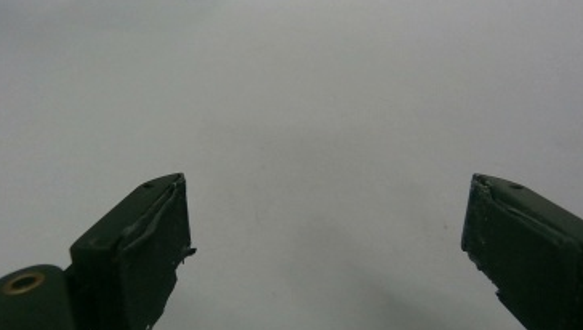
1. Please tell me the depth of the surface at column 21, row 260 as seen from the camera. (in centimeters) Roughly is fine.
15
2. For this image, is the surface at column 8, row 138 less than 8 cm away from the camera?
No.
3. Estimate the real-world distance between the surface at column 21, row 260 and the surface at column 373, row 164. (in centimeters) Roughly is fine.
16
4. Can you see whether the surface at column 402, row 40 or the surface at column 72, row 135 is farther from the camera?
surface at column 402, row 40
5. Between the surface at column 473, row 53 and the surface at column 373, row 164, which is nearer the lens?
surface at column 373, row 164
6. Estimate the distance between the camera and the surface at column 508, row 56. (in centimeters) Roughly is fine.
21
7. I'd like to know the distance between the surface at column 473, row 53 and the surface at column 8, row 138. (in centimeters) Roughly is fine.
27
